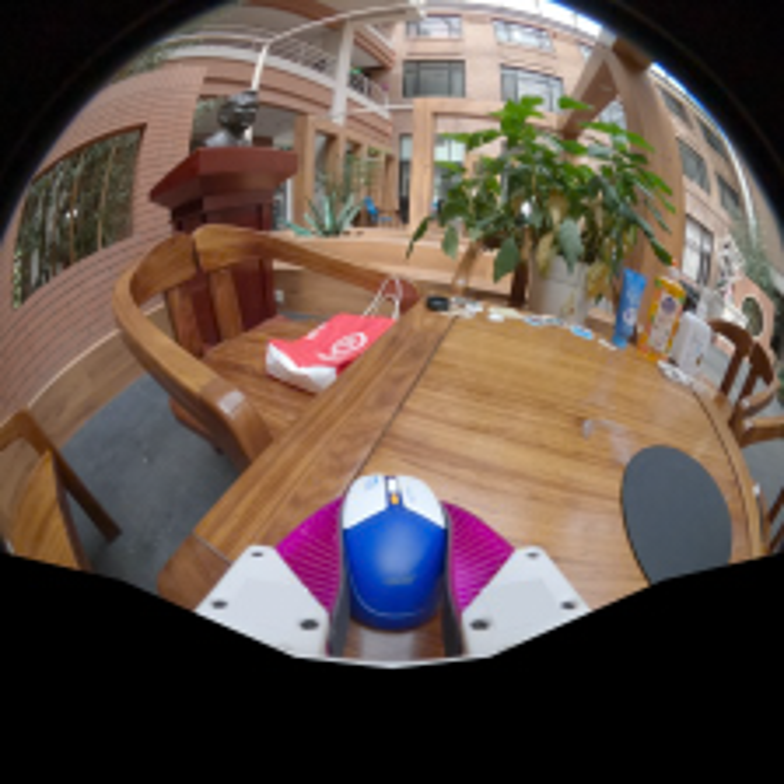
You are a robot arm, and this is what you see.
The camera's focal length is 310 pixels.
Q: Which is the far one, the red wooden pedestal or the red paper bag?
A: The red wooden pedestal
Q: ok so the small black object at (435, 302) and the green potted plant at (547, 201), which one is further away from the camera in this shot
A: The green potted plant
